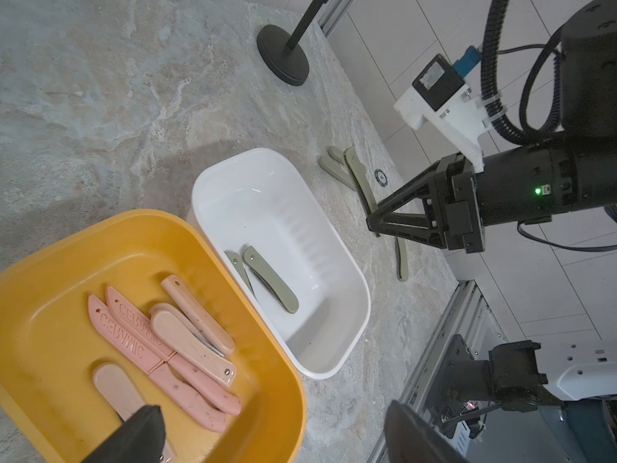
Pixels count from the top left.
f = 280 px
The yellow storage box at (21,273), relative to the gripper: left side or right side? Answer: left
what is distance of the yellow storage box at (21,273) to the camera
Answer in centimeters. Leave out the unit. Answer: 17.5
